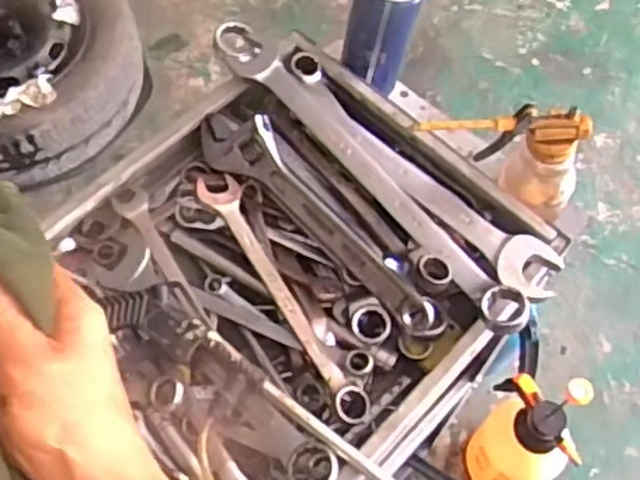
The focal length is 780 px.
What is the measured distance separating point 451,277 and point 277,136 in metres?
0.208

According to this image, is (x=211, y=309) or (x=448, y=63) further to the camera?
(x=448, y=63)

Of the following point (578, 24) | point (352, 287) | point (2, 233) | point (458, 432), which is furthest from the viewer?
point (578, 24)

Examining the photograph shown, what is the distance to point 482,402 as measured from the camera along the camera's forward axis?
1.332 m

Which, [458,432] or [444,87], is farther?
[444,87]

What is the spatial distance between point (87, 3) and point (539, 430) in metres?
1.105

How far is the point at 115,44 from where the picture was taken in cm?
146.2

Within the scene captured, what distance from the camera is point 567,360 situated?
140.9 centimetres

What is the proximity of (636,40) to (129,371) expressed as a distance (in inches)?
56.16

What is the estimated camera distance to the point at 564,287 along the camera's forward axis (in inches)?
57.05

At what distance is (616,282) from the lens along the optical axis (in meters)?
1.436

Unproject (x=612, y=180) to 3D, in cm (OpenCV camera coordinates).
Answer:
(58.7, -12.0, 155.4)

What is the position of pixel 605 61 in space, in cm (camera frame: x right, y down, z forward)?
(59.1, -37.0, 159.5)

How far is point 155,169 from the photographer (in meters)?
0.730

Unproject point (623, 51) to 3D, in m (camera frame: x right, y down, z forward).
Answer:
(0.634, -0.394, 1.608)

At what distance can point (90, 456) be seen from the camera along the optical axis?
318 mm

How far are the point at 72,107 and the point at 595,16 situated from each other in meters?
1.123

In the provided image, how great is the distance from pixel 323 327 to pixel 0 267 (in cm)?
37.5

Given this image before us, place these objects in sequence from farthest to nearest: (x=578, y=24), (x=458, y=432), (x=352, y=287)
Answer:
(x=578, y=24)
(x=458, y=432)
(x=352, y=287)

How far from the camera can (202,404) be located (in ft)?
2.010

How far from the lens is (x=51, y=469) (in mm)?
313

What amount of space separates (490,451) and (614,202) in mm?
591

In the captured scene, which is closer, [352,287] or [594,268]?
[352,287]
